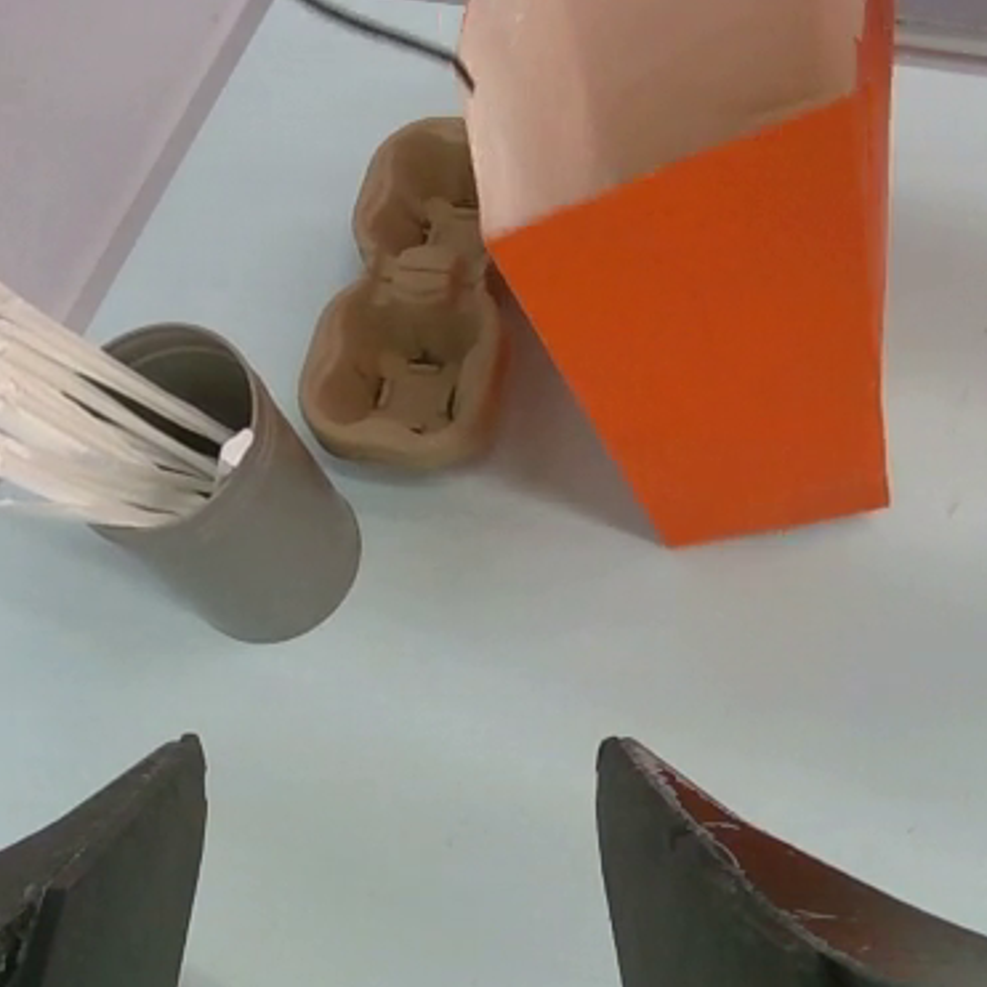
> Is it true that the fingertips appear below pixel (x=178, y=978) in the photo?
no
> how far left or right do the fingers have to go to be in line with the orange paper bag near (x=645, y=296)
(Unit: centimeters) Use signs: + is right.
8.4
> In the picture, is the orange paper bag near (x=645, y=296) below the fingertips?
no
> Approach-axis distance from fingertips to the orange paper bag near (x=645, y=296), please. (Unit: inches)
9.2
